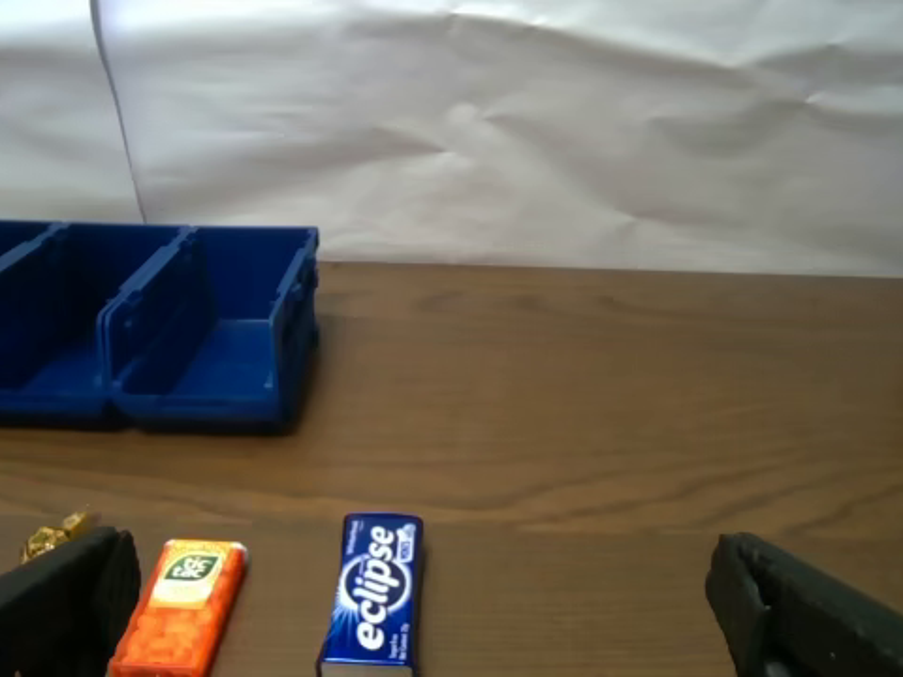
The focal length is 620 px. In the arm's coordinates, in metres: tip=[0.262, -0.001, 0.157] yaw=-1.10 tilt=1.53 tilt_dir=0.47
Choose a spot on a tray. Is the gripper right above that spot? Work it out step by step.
Tray: pixel (215, 348)
Where the gripper would land: below the picture
Error right in the picture ≈ -0.164 m
Error up in the picture ≈ 0.321 m
Picture right, in the arm's axes = (cos(yaw), sin(yaw)) = (cos(-1.10), sin(-1.10)) = (0.454, -0.891)
Picture up, in the arm's axes = (-sin(yaw), cos(yaw)) = (0.891, 0.454)
Move = error right × picture right + error up × picture up = -0.164 × (0.454, -0.891) + 0.321 × (0.891, 0.454) = (0.212, 0.292) m
New position = tip + move = (0.262, -0.001) + (0.212, 0.292) = (0.474, 0.291) m
Length of the move = √(0.212² + 0.292²) = 0.361 m
Lined up (within 0.02 m)? 0.361 ≥ 0.02, so no
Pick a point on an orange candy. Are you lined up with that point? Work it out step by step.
Orange candy: pixel (183, 578)
Where the gripper would land: below the picture
Error right in the picture ≈ -0.107 m
Error up in the picture ≈ 0.106 m
Picture right, in the arm's axes = (cos(yaw), sin(yaw)) = (cos(-1.10), sin(-1.10)) = (0.454, -0.891)
Picture up, in the arm's axes = (-sin(yaw), cos(yaw)) = (0.891, 0.454)
Move = error right × picture right + error up × picture up = -0.107 × (0.454, -0.891) + 0.106 × (0.891, 0.454) = (0.046, 0.143) m
New position = tip + move = (0.262, -0.001) + (0.046, 0.143) = (0.308, 0.142) m
Length of the move = √(0.046² + 0.143²) = 0.150 m
Lined up (within 0.02 m)? 0.150 ≥ 0.02, so no
